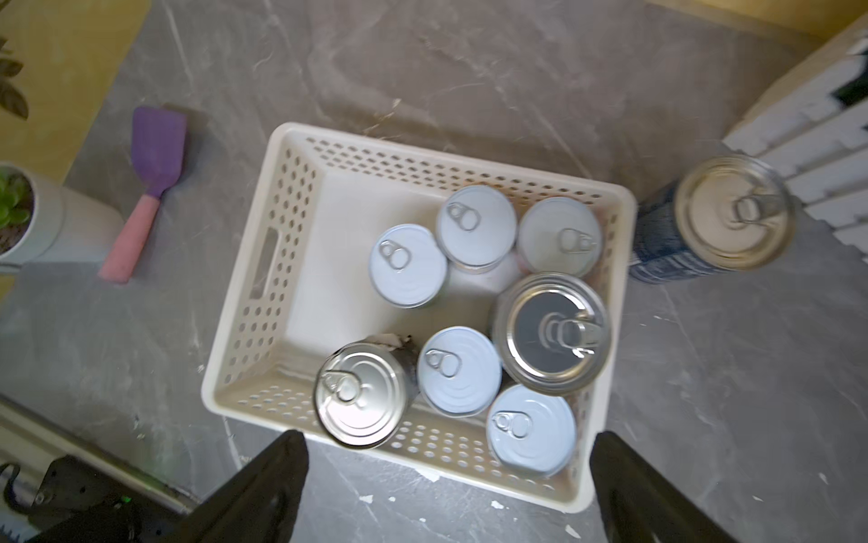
The TCP must translate sideways to align with the single dark blue can at (713, 220), by 20.4 cm to the right.
Looking down the gripper's axis, the fingertips are behind the single dark blue can at (713, 220) by 16.3 cm.
